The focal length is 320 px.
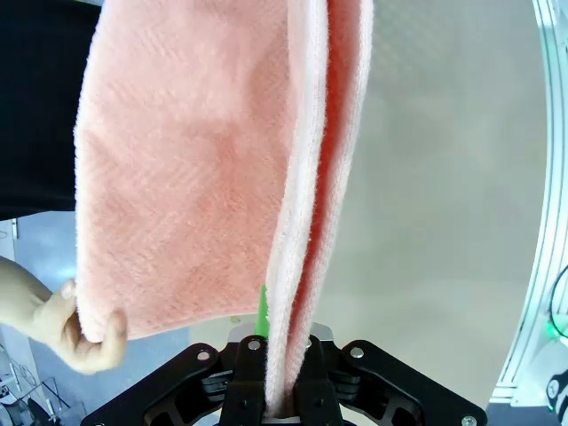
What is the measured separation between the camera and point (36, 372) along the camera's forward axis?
244.2 cm

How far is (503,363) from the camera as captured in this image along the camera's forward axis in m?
0.42

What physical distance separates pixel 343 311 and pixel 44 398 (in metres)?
3.61

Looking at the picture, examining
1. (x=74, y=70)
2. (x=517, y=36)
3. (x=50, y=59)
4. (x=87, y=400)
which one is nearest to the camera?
(x=50, y=59)

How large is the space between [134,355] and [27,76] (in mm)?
2018

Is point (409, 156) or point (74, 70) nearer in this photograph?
point (74, 70)

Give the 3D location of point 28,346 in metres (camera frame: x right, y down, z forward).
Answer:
(-2.659, 1.341, 2.406)

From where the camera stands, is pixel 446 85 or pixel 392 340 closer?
pixel 446 85

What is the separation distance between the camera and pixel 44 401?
91.16 inches

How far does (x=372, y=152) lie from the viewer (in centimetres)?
46.7

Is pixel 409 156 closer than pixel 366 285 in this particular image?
Yes

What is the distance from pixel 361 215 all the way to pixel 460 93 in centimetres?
24.8

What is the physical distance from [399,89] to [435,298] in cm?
32.9

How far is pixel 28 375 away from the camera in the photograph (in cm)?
250.0

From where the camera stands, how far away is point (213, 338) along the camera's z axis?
1.930 ft

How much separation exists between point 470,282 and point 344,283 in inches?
8.02

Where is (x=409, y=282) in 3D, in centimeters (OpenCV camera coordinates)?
(19.6, 10.0, 46.7)

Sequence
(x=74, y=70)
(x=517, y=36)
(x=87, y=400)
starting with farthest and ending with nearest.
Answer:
(x=87, y=400), (x=517, y=36), (x=74, y=70)

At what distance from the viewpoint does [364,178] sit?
47.5cm

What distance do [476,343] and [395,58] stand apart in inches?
18.88

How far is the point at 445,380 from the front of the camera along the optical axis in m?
0.46

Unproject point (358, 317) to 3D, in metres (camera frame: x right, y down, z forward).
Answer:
(0.123, 0.161, 0.496)

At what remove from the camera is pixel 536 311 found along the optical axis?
515 mm
